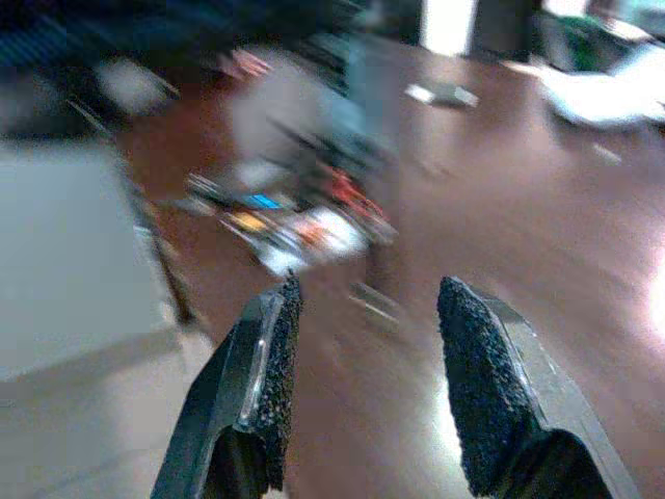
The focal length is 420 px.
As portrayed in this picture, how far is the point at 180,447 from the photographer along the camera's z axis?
66 mm

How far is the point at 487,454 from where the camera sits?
76mm

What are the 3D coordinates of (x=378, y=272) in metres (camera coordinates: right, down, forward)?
(0.036, 0.022, 0.316)

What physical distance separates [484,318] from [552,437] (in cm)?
2.8

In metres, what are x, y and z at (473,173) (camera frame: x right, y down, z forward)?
(0.154, -0.076, 0.451)

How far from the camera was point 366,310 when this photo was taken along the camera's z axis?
0.925ft

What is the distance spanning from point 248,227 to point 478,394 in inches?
12.22

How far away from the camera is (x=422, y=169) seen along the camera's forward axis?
456 millimetres

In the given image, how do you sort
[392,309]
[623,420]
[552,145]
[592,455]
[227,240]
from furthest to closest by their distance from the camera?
[552,145] > [227,240] > [392,309] > [623,420] > [592,455]

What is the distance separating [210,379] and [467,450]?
5.4cm

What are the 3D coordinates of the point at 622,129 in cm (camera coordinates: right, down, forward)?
(36.5, -14.2, 51.9)

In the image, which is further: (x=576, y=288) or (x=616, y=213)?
(x=616, y=213)

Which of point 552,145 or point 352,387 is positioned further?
point 552,145

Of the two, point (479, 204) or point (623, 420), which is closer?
point (623, 420)

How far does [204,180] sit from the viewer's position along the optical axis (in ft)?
1.48

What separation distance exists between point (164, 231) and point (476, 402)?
0.35 meters

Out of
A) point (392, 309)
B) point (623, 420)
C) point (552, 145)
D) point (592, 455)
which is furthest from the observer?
point (552, 145)

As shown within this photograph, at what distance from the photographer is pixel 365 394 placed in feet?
0.74

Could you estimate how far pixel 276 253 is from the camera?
1.112ft

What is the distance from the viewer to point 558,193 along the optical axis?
1.346 feet

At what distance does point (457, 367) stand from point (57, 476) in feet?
3.64

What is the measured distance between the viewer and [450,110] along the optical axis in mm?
612
